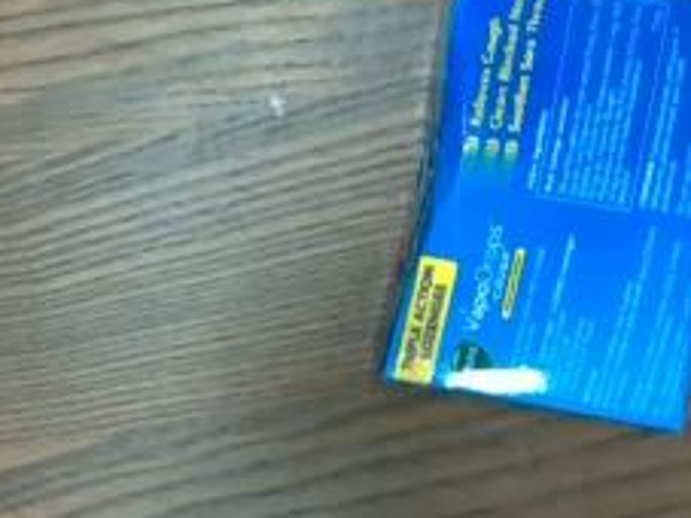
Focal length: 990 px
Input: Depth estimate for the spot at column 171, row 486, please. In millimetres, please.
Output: 307 mm
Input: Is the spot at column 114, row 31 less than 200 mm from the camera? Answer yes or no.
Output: No
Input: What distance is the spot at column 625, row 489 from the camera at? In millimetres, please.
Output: 313 mm
